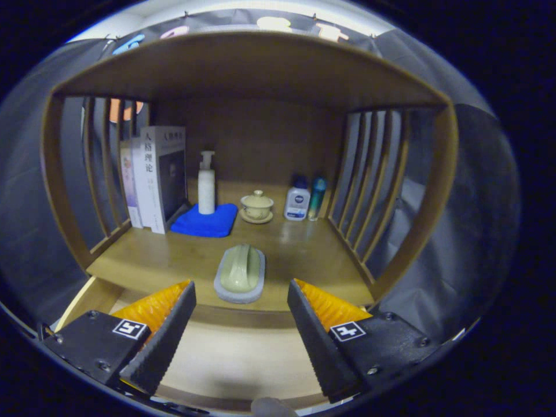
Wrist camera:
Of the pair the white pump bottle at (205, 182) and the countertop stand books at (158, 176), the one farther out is the white pump bottle.
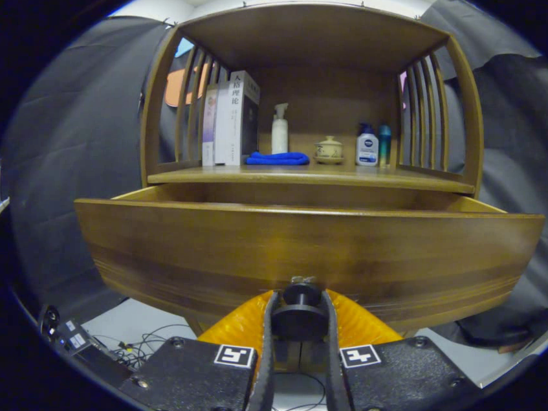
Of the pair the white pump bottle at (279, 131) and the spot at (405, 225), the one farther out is the white pump bottle at (279, 131).
